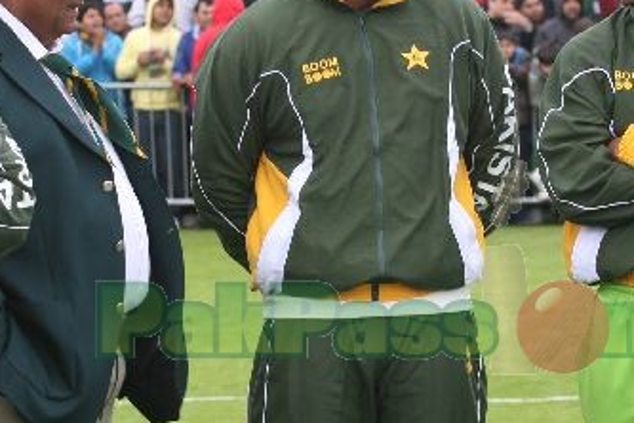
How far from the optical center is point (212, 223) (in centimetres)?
721

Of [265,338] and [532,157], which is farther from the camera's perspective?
[532,157]

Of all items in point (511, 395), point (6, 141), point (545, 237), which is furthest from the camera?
point (545, 237)

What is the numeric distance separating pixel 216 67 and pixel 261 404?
98cm

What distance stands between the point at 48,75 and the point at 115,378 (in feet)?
2.93

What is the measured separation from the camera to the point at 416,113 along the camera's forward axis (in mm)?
6751

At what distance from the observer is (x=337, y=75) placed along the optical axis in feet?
22.2

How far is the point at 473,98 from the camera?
6947 mm

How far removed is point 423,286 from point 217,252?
38.4ft

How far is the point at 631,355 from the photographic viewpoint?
706 cm

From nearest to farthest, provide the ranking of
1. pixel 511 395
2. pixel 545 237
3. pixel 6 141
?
pixel 6 141, pixel 511 395, pixel 545 237

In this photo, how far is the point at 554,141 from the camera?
722cm

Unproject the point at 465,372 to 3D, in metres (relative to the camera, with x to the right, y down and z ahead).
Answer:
(0.42, 0.46, 6.75)

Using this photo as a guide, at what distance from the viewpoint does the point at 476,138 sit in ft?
23.0

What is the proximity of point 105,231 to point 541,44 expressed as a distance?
1353 cm

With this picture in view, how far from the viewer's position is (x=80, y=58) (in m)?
20.7

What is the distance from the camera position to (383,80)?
266 inches

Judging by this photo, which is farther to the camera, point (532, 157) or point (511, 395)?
point (532, 157)

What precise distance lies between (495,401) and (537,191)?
25.9 feet

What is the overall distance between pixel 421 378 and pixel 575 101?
3.55 feet

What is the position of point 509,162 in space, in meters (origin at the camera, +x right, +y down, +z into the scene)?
(0.58, -0.15, 7.11)

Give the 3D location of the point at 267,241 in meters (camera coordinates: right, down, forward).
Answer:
(-0.14, 0.08, 6.80)
